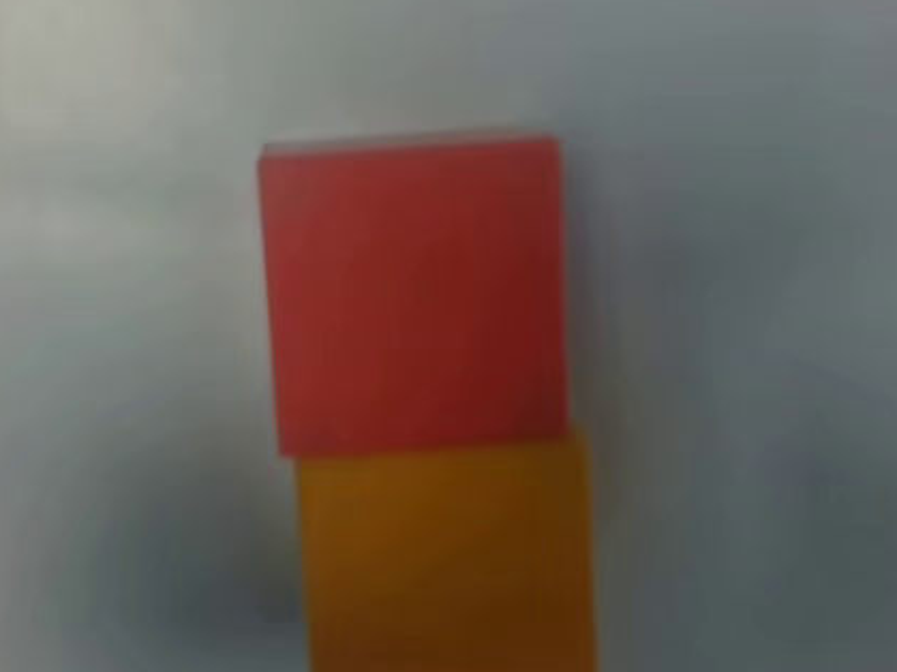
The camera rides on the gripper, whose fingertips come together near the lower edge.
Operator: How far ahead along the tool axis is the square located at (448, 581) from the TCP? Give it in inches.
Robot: 2
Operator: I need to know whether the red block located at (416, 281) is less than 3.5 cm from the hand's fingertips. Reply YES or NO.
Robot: NO
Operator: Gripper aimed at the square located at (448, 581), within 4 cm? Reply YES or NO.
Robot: YES
